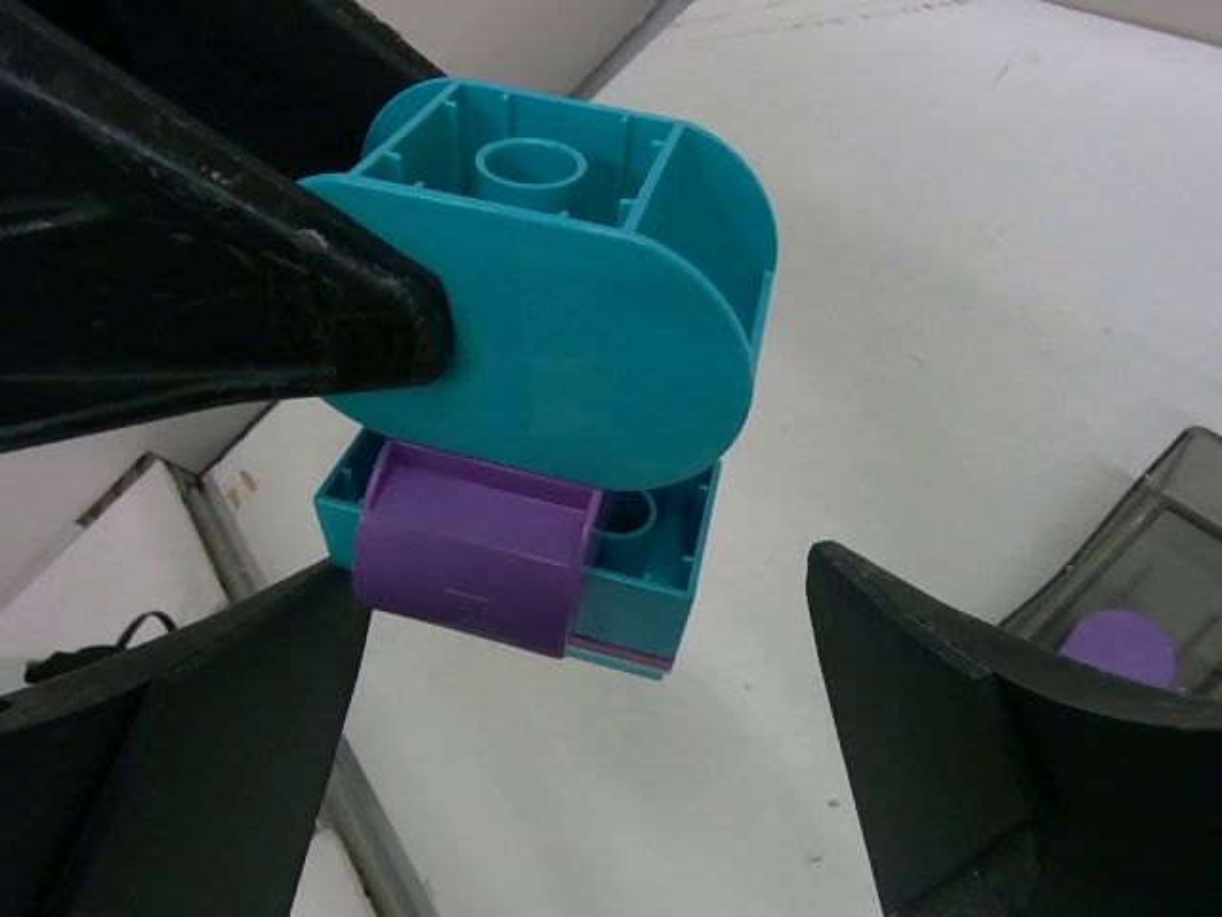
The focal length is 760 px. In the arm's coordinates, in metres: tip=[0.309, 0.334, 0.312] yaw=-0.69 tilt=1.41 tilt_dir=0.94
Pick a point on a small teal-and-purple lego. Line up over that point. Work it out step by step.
Small teal-and-purple lego: pixel (520, 501)
Going straight down, the gripper lands at: (588, 561)
Gap right in the picture ≈ 0.009 m (measured parallel to the ground, though from here the point appears left of the landing spot)
Gap up in the picture ≈ -0.009 m (measured parallel to the ground, though from here the point appears above the landing spot)
Picture right, in the arm's axes = (cos(yaw), sin(yaw)) = (cos(-0.69), sin(-0.69)) = (0.771, -0.637)
Picture up, in the arm's axes = (-sin(yaw), cos(yaw)) = (0.637, 0.771)
Move = gap right × picture right + gap up × picture up = 0.009 × (0.771, -0.637) + (-0.009) × (0.637, 0.771) = (0.001, -0.013) m
New position = tip + move = (0.309, 0.334) + (0.001, -0.013) = (0.310, 0.321) m
Distance to move = √(0.001² + (-0.013)²) = 0.013 m
Lined up to begin with (within 0.02 m)? 0.013 < 0.02, so yes
